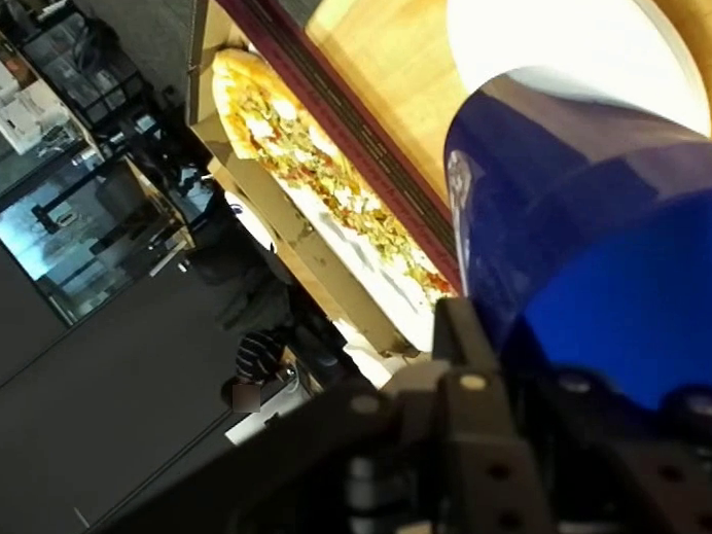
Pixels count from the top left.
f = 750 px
Input: which one closer to camera, pixel <437, 404> or the cup seen at <696, 288>? Tell me briefly.
Output: Of the cup seen at <696, 288> and pixel <437, 404>, the one nearer the lens is pixel <437, 404>.
Input: which one closer to camera, pixel <83, 242> or pixel <462, 310>? Tell me briefly.
Output: Of pixel <462, 310> and pixel <83, 242>, the one nearer the lens is pixel <462, 310>.
Input: which one closer to camera, pixel <513, 272> or pixel <24, 218>? Tell me briefly.
Output: Of pixel <24, 218> and pixel <513, 272>, the one nearer the lens is pixel <513, 272>.
Input: which one closer to camera, pixel <268, 190> or pixel <167, 299>? Tell me briefly.
Output: Of pixel <167, 299> and pixel <268, 190>, the one nearer the lens is pixel <268, 190>.
Input: Using depth, how far is the cup seen at <696, 288> from pixel <268, 190>? No need to be exact. Tell me briefly.
Output: The estimated distance from pixel <268, 190> to the cup seen at <696, 288> is 92 cm.
